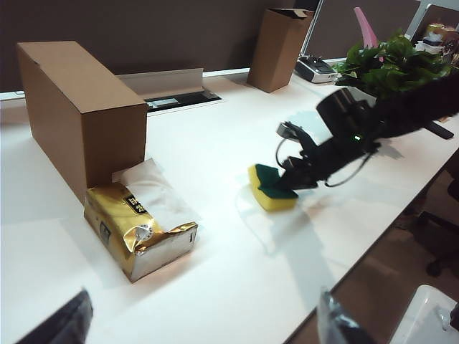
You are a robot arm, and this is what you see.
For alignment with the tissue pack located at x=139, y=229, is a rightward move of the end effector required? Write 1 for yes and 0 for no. 0
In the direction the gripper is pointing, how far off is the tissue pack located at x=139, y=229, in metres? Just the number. 0.264
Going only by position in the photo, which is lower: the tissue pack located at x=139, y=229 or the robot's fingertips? the robot's fingertips
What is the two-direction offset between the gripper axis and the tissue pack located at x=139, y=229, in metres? left by 0.116, down by 0.187
